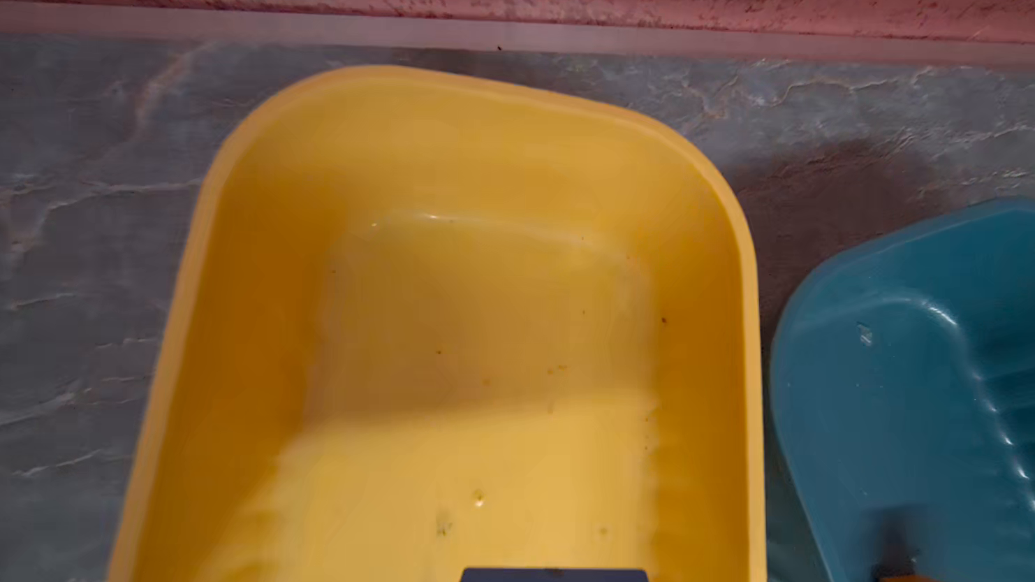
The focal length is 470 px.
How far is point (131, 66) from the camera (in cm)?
19.9
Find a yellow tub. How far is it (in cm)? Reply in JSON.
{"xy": [460, 369], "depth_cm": 19.2}
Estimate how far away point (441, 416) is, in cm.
18.7
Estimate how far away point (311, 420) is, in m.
0.179
